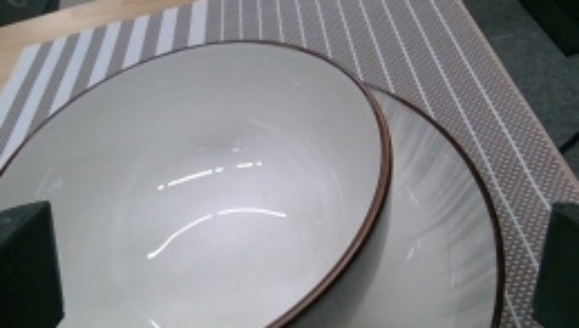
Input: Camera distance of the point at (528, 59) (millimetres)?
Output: About 1246 mm
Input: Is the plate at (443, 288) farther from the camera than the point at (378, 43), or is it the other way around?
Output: The point at (378, 43)
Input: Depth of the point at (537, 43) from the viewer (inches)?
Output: About 50.4 in
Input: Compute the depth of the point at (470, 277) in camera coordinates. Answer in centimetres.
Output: About 14.7 cm
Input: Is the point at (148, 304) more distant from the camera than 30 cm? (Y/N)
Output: N
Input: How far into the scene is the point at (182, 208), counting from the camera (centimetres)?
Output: About 20.0 cm
